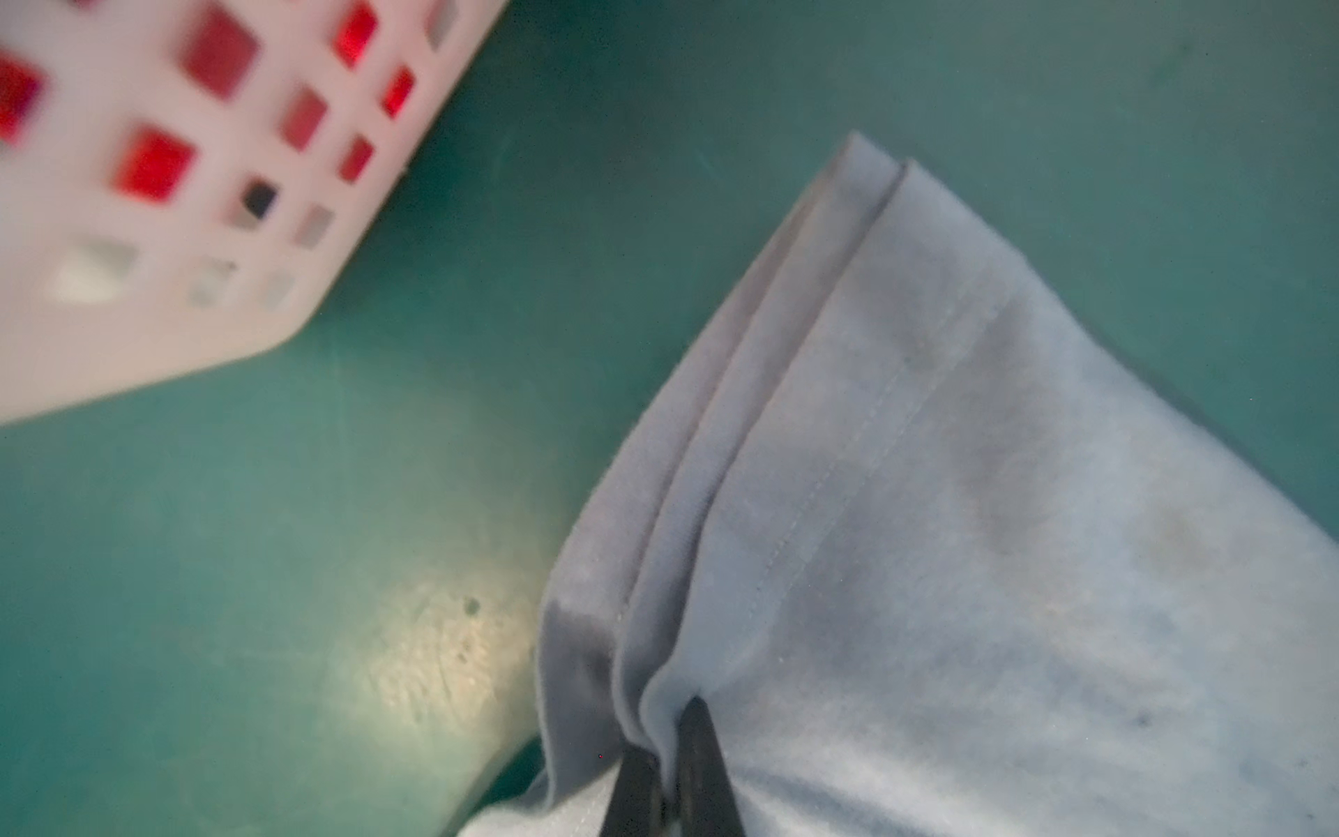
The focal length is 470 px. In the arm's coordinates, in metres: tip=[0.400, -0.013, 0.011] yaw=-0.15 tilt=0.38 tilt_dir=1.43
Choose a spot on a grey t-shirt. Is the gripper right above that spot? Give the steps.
Grey t-shirt: at (942, 508)
Where the gripper would land: (659, 701)
Offset right in the image ≈ 0.055 m
Offset up in the image ≈ 0.038 m
Image right, in the arm's axes = (cos(yaw), sin(yaw)) = (cos(-0.15), sin(-0.15)) = (0.989, -0.149)
Image up, in the arm's axes = (-sin(yaw), cos(yaw)) = (0.149, 0.989)
Move = offset right × image right + offset up × image up = 0.055 × (0.989, -0.149) + 0.038 × (0.149, 0.989) = (0.060, 0.029) m
Target = tip + move = (0.400, -0.013) + (0.060, 0.029) = (0.460, 0.016) m
Length of the move = √(0.060² + 0.029²) = 0.067 m
Lined up (within 0.02 m)? 0.067 ≥ 0.02, so no
